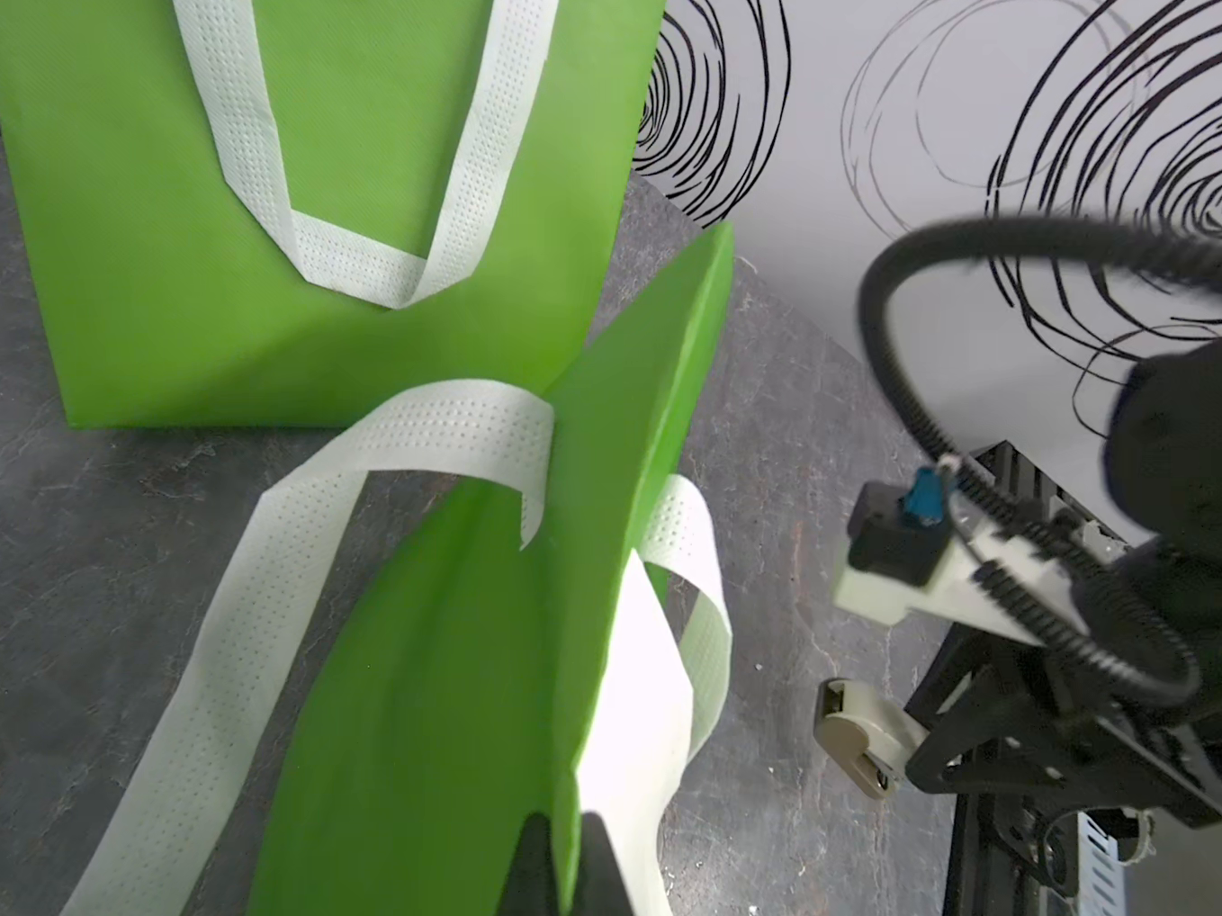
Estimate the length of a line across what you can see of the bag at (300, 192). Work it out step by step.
Actual span ≈ 23.8 cm
Endpoints: (15, 192), (624, 192)
Span in the image = 624 − 15 = 609 px
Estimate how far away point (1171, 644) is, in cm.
20.4
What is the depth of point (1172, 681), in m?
0.205
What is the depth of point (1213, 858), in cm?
46.0
